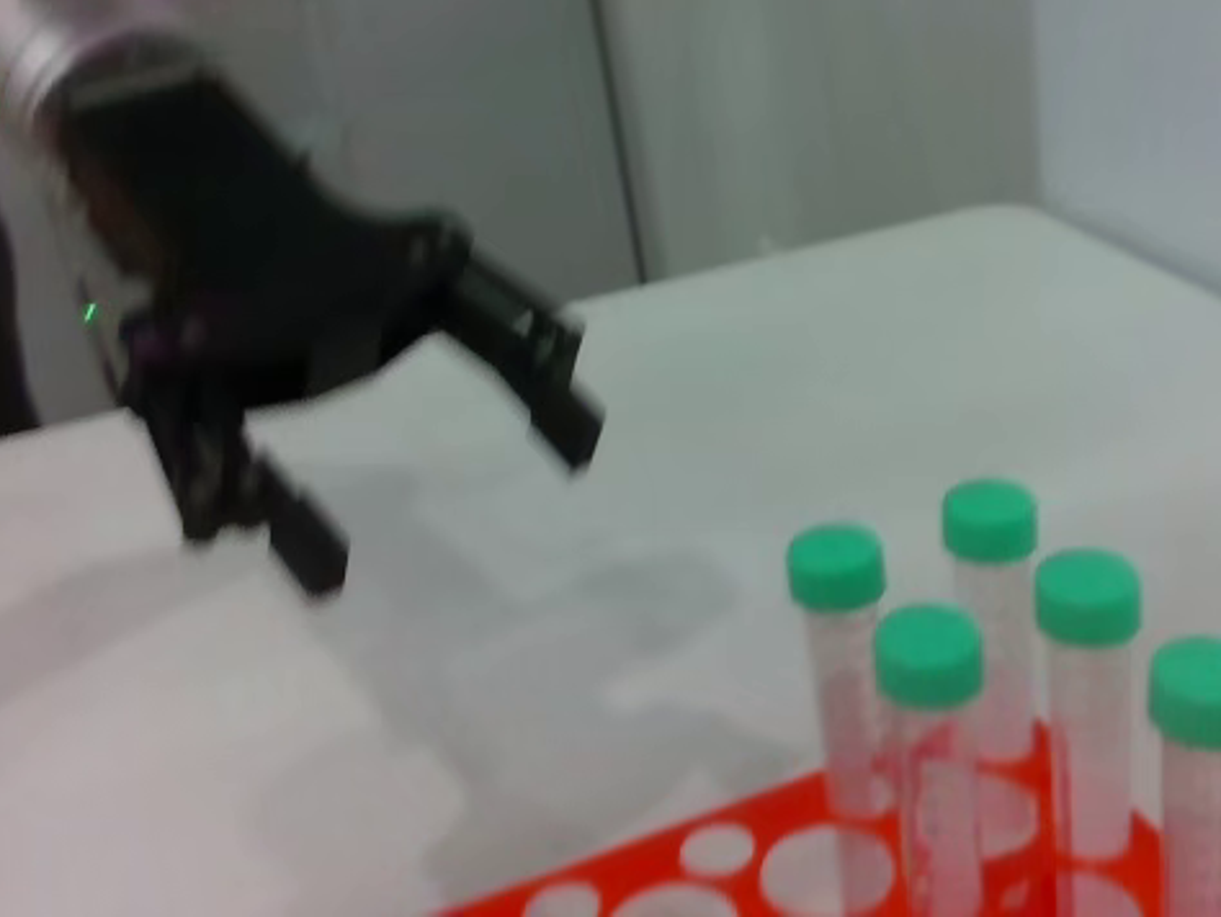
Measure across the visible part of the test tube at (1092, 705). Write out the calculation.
Real size: about 1.6 cm
Opposite edges: (1049, 705), (1132, 705)
Apparent size = 1132 - 1049 = 83 px
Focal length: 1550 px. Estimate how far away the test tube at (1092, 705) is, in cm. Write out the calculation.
Depth = focal length * real size / apparent size = 1550 * 1.6 / 83 = 29.9 cm
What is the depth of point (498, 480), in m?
0.65
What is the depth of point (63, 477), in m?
0.69
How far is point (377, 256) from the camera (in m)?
0.39
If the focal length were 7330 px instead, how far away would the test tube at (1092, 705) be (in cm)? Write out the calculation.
Depth = focal length * real size / apparent size = 7330 * 1.6 / 83 = 141.3 cm
